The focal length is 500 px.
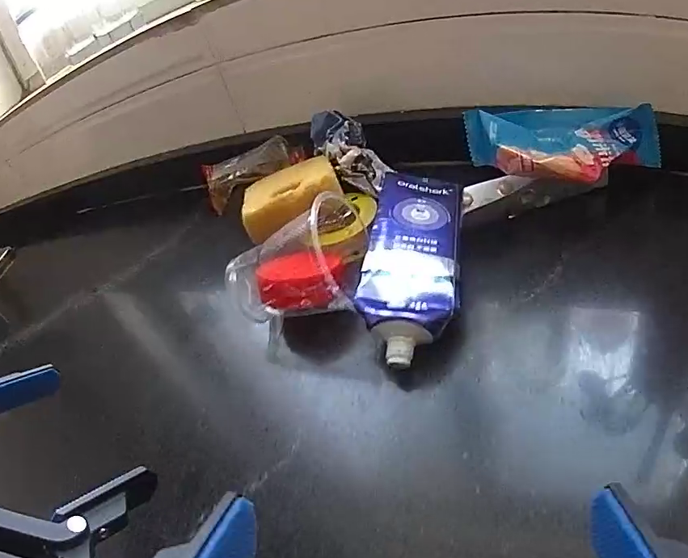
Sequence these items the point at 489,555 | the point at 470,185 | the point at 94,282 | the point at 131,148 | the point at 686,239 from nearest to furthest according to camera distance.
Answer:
1. the point at 489,555
2. the point at 686,239
3. the point at 470,185
4. the point at 94,282
5. the point at 131,148

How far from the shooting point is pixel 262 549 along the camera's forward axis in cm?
19.4

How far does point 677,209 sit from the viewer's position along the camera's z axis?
26.8cm

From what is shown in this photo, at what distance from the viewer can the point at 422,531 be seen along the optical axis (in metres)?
0.178

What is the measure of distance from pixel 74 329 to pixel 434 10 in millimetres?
372

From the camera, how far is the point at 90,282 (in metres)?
0.433

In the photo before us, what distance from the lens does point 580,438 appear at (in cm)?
18.4

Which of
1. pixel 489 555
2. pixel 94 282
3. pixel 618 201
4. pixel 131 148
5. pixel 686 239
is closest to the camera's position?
pixel 489 555

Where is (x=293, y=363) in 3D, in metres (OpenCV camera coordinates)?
(-0.028, 0.045, 0.268)

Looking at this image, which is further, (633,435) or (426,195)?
(426,195)

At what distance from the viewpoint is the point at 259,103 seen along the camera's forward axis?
1.374 ft

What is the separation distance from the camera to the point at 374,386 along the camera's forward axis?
240 millimetres

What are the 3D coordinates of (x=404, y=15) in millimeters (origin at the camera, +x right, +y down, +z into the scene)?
(35, -191, 321)

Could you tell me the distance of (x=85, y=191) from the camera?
0.567m

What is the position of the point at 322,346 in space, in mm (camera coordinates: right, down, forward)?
(-12, 36, 271)

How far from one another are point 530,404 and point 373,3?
0.953 feet

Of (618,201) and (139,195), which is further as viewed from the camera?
(139,195)

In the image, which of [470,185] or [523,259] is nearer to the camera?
[523,259]

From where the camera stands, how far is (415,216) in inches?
11.45

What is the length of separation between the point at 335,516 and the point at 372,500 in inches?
0.69

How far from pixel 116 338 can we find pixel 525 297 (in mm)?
286

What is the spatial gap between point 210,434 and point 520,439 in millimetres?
159

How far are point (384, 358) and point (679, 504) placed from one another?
157mm
